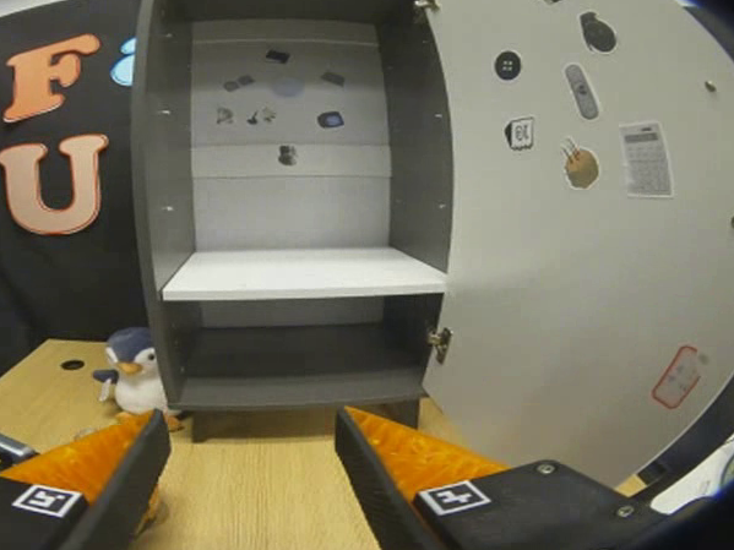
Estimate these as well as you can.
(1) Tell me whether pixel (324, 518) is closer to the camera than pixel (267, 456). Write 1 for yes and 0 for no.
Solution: 1
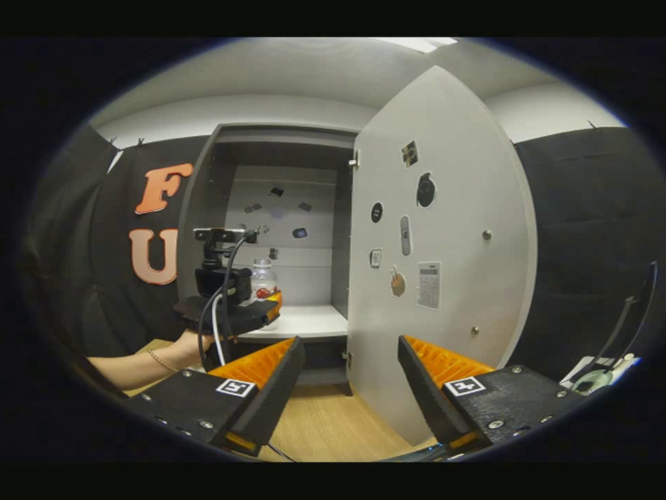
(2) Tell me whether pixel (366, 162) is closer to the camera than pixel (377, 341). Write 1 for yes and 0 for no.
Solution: 0
